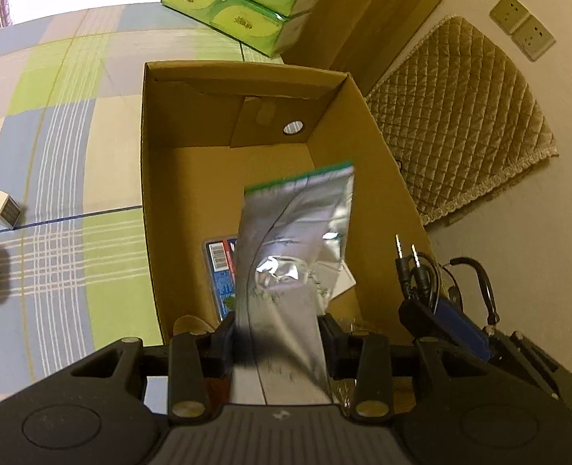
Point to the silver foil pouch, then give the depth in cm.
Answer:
[294, 244], 11.5 cm

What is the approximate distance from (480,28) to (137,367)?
2.873 ft

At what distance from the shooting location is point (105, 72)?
1.168ft

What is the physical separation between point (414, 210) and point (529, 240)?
535 mm

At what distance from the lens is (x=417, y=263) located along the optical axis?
7.19 inches

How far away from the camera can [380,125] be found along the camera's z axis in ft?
2.685

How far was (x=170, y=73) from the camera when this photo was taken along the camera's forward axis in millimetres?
241

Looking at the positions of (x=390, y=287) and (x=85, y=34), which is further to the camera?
(x=85, y=34)

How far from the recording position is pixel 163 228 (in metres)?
0.305

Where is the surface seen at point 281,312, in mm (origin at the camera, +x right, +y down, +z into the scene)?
(-1, 27, 103)

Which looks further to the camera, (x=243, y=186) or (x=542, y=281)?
(x=542, y=281)

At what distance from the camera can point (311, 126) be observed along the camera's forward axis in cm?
38.3

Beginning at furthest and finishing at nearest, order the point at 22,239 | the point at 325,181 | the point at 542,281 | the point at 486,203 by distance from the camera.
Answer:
1. the point at 486,203
2. the point at 542,281
3. the point at 22,239
4. the point at 325,181

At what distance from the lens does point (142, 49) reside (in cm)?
39.4

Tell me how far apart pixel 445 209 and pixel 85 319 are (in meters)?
0.713

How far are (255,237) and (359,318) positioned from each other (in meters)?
0.251

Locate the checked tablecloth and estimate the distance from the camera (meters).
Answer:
(78, 244), 0.270 meters

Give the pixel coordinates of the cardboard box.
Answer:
(151, 177)

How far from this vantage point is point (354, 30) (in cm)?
67.6

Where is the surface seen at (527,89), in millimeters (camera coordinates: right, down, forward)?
(497, -299, 450)
